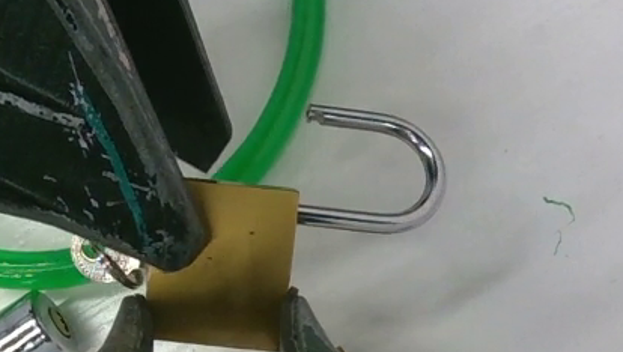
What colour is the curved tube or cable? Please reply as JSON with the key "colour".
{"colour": "green"}
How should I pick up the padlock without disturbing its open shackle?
Grip the flat body by its sides and leave the shackle free.
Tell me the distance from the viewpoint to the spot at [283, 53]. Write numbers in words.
Twenty-three centimetres
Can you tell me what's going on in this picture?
An open padlock with a shiny metal shackle lies by dark, scuffed gripper parts on a pale surface. A smooth curved tube or cable runs behind it, and a shiny metal cylinder is partly visible in the lower left corner.
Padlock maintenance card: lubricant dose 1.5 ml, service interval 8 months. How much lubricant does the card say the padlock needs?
1.5 ml
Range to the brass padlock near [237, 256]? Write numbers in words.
Fourteen centimetres
